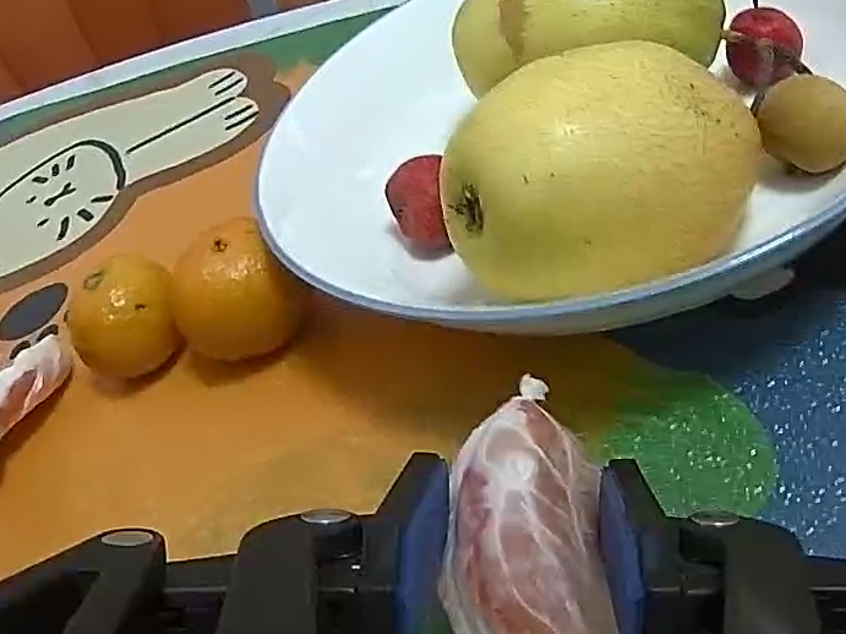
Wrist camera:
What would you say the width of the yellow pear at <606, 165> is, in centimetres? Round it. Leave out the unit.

7

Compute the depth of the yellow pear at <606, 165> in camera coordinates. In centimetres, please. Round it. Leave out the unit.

18

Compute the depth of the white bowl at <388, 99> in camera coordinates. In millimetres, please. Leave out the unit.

305

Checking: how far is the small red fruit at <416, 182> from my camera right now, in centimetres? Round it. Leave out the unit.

25

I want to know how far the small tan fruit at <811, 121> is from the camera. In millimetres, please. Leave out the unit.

221

